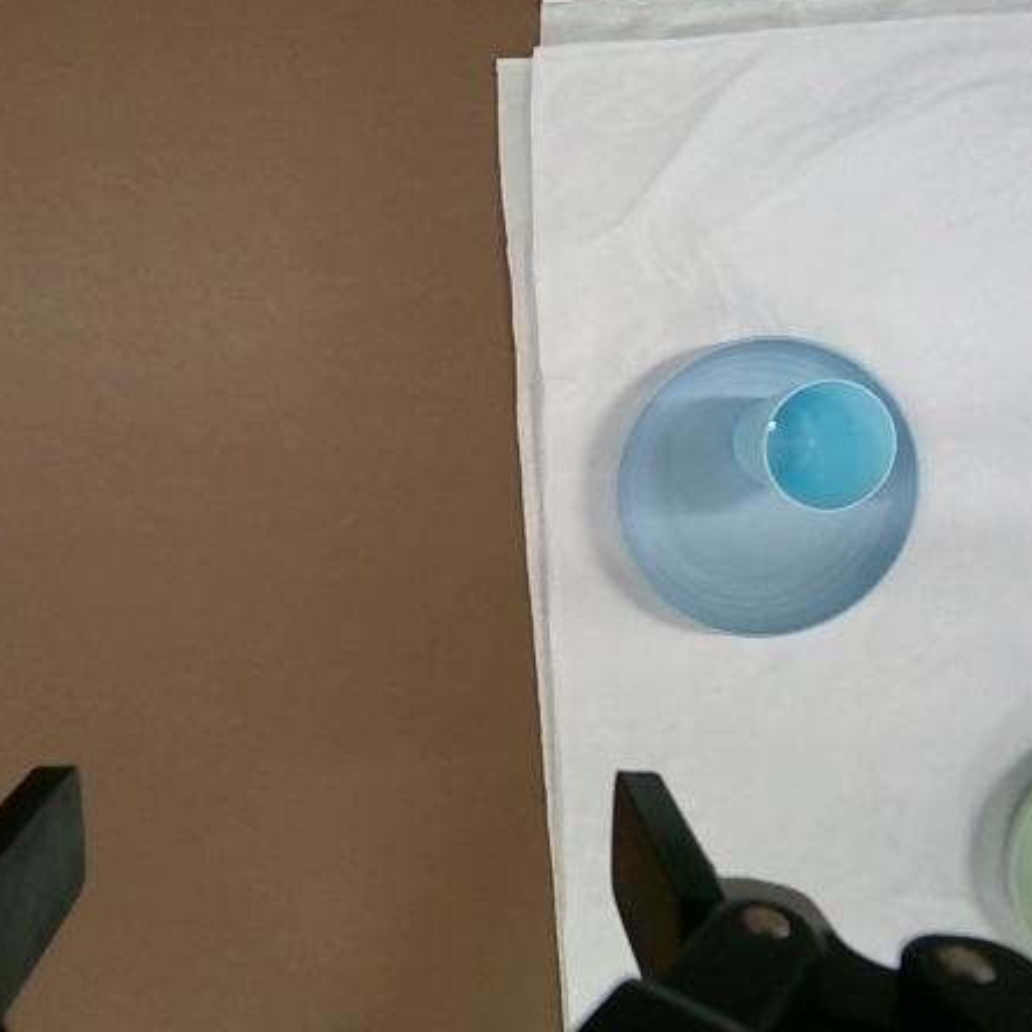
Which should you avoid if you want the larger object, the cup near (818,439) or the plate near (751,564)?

The cup

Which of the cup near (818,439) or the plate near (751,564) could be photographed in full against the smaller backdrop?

The cup

